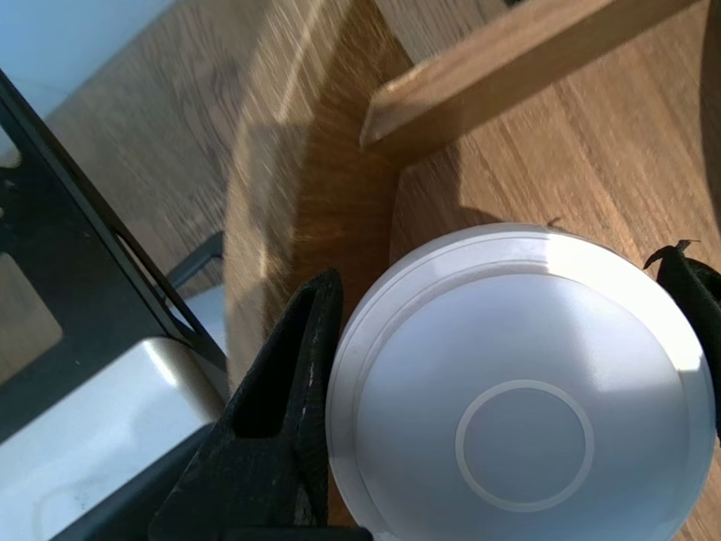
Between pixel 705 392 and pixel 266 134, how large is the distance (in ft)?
0.36

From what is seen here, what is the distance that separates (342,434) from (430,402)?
17 millimetres

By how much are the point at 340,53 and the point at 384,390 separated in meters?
0.10

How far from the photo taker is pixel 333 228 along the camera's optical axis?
0.511 ft

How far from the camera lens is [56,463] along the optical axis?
10.15 inches

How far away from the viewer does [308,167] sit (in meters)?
0.13

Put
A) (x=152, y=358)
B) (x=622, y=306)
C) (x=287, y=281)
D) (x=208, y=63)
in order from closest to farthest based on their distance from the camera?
(x=622, y=306), (x=287, y=281), (x=152, y=358), (x=208, y=63)

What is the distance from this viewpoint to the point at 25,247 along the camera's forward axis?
0.896 ft

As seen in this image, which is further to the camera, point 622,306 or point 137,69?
point 137,69

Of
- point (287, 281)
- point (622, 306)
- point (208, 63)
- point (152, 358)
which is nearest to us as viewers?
point (622, 306)

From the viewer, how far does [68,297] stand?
0.873 ft

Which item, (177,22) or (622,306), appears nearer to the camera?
(622,306)

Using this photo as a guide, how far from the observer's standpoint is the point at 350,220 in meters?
0.17

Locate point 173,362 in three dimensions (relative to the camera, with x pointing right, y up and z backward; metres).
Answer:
(-0.095, -0.047, -0.255)

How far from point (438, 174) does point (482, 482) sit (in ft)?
0.50

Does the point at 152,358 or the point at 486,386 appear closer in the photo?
the point at 486,386

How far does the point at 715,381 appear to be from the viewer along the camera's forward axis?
75mm

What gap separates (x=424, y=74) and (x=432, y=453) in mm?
125

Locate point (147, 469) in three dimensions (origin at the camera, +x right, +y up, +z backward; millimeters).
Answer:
(-105, -99, -248)

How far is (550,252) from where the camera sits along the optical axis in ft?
0.24

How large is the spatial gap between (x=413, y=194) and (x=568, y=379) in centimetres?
14.9

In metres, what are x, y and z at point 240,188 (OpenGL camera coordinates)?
(-0.031, 0.021, -0.128)

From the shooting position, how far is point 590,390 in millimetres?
73
